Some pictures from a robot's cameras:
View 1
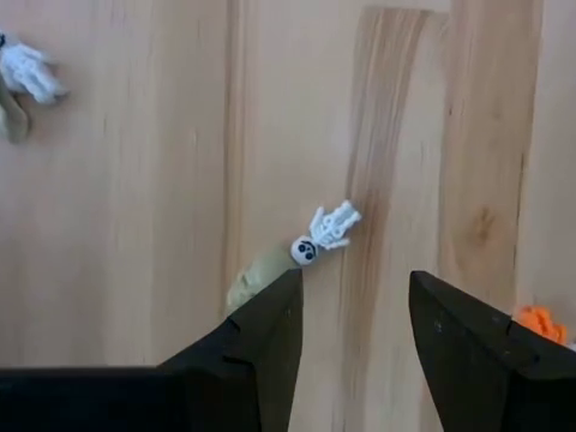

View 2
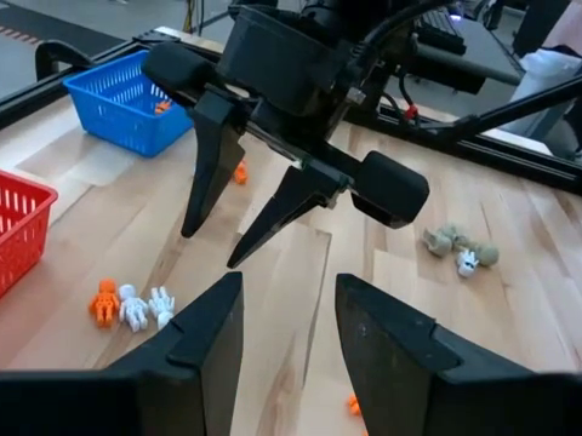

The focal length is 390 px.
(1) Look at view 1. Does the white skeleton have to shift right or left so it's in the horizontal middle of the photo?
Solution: Right
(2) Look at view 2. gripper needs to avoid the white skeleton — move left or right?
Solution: Right
